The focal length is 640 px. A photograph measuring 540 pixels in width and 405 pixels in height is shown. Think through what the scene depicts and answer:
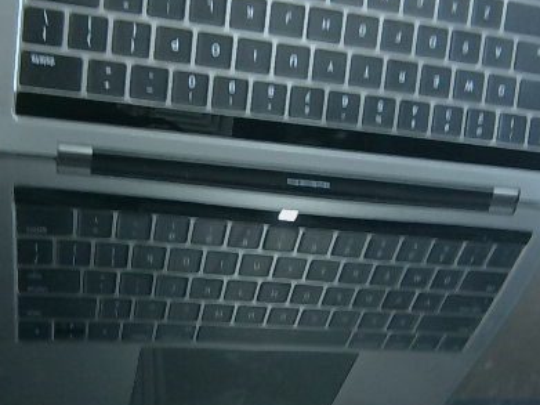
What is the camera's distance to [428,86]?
0.329 meters

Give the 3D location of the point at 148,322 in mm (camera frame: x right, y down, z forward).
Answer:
(-32, 31, 165)

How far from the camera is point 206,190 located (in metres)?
0.285

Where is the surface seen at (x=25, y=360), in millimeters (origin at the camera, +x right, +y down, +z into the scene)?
(-54, 35, 140)

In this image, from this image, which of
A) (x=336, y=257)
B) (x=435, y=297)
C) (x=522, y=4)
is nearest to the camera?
(x=435, y=297)

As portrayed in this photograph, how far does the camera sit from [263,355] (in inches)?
6.27

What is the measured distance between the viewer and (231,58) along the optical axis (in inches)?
11.84

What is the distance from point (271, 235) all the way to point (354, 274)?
1.51 inches

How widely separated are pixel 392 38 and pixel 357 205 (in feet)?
0.283

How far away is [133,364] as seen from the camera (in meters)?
0.146

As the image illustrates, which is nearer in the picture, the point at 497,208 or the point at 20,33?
the point at 20,33

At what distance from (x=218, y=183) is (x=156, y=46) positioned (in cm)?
6.8

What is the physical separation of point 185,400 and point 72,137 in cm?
17.8

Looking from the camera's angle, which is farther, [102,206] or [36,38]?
[36,38]

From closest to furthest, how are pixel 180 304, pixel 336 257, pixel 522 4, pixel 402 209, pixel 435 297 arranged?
pixel 180 304, pixel 435 297, pixel 336 257, pixel 402 209, pixel 522 4

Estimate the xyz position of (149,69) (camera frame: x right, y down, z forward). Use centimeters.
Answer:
(-5.5, -6.0, 29.0)

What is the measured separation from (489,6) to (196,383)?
0.883ft

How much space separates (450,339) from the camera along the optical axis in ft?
0.610

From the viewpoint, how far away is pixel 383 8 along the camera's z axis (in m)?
0.318

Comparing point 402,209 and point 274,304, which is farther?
point 402,209

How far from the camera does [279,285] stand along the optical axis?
0.203 meters

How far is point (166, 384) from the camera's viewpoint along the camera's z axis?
140 mm

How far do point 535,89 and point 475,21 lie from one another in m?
0.049
